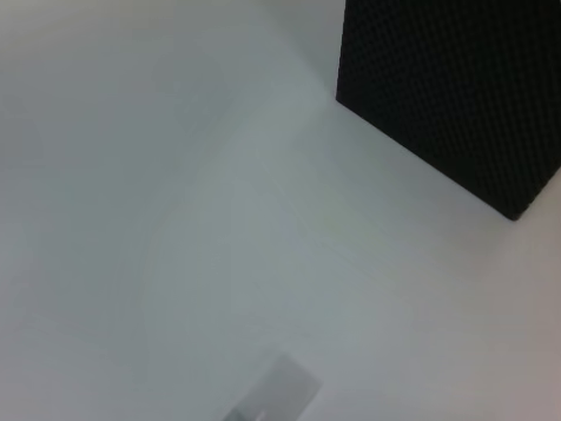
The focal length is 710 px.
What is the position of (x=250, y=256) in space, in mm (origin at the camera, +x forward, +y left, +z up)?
(223, 9, -14)

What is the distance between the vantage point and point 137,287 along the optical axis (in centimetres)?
22.0

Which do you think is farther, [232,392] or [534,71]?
[232,392]

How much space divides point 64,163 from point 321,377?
0.11 m

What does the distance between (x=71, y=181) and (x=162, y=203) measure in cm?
3.2

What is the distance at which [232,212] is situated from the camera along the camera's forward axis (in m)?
0.23

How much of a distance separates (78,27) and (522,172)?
0.525 ft

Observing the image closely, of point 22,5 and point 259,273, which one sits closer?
point 259,273

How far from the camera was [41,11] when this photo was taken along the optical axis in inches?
10.21

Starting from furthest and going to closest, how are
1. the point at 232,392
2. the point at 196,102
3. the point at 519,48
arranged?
1. the point at 196,102
2. the point at 232,392
3. the point at 519,48

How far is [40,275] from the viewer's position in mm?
222

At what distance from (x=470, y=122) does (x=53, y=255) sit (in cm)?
13.2

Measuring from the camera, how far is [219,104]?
0.24m

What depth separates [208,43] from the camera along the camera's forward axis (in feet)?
0.83

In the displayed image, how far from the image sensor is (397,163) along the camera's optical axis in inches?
9.22

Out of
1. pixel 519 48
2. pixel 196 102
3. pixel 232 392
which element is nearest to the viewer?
pixel 519 48

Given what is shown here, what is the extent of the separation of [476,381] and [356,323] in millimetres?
37

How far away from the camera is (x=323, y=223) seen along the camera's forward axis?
8.92 inches

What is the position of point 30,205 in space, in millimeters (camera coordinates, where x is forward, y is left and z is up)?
(230, 81, 2)

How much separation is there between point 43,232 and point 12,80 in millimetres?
60

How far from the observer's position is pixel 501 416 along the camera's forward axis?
20.4cm

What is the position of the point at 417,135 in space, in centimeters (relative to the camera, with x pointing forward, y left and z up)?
(22.4, -4.3, 2.4)
